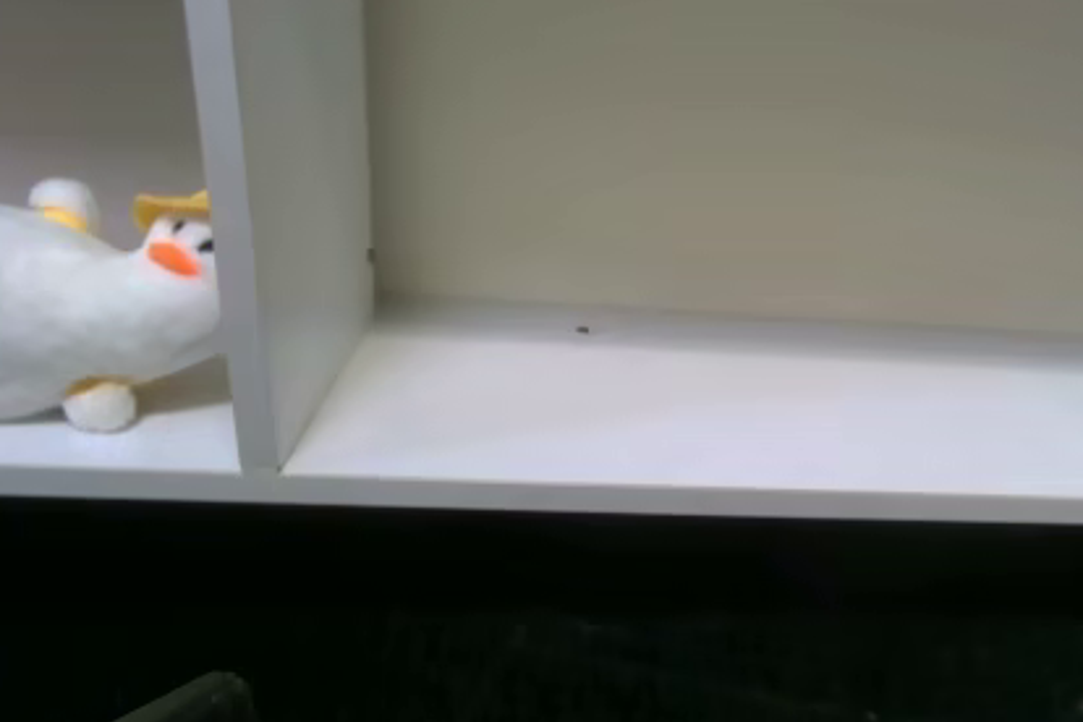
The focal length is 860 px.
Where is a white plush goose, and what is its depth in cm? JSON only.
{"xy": [32, 309], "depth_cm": 28.6}
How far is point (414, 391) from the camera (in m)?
0.370
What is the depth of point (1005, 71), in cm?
45.3
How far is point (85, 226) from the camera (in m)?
0.315
